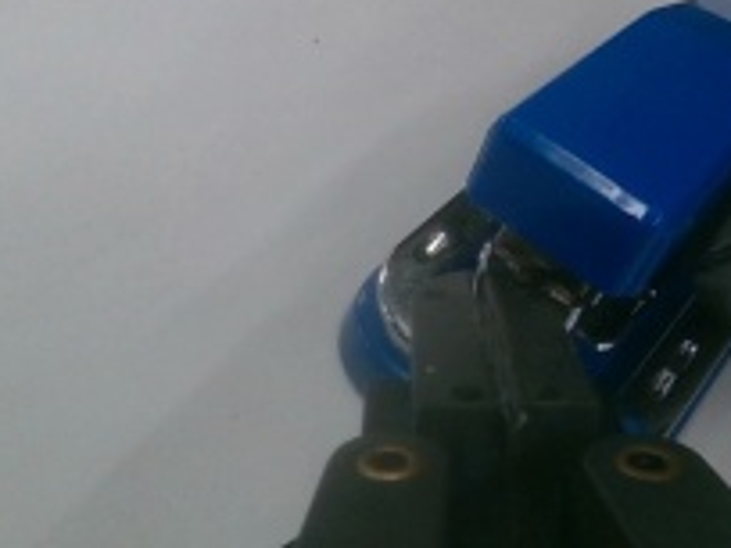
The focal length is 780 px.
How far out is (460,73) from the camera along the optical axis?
0.623 ft

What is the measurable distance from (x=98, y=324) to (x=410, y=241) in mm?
56

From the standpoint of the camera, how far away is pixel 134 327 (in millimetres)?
138

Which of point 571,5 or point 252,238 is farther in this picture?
point 571,5

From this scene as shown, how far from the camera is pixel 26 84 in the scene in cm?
17.2

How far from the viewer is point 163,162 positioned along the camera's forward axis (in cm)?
16.2

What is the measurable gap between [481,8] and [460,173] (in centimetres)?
6.3

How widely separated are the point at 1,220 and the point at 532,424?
0.122 meters

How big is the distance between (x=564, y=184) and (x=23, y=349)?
0.095 m

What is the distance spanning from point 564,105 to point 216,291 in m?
0.076

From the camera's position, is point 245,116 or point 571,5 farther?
point 571,5

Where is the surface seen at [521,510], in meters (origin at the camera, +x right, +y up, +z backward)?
(0.013, -0.020, -0.064)

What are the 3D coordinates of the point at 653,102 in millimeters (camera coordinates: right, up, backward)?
(36, 21, -96)

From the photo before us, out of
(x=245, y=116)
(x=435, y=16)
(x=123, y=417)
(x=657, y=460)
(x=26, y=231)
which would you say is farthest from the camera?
(x=435, y=16)

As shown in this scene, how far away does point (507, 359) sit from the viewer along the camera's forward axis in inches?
2.75

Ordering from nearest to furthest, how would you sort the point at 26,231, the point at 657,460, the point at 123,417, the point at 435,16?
the point at 657,460, the point at 123,417, the point at 26,231, the point at 435,16

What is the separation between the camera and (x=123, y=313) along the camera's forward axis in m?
0.139

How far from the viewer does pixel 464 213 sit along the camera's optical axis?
13.6cm

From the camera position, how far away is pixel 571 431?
6.3cm

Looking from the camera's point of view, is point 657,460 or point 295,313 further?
point 295,313

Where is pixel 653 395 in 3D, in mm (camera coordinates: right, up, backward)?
(44, -19, -118)

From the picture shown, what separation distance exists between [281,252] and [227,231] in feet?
0.038

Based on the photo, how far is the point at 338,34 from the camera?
0.194 meters
